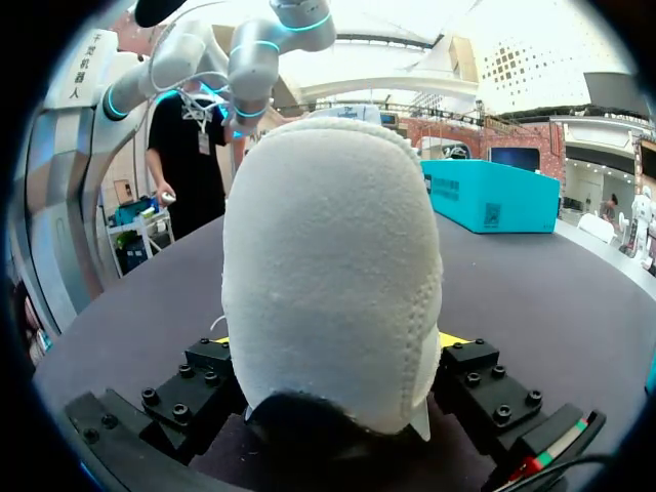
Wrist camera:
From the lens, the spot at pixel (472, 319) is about 6.0 inches away.
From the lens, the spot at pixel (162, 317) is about 6.1 inches away.
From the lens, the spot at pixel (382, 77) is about 197.4 inches away.
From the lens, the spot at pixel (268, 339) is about 1.9 inches away.
